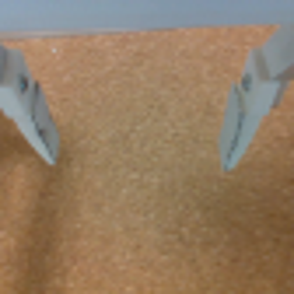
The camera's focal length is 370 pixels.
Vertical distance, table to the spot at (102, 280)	0.00 metres
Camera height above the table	0.36 metres
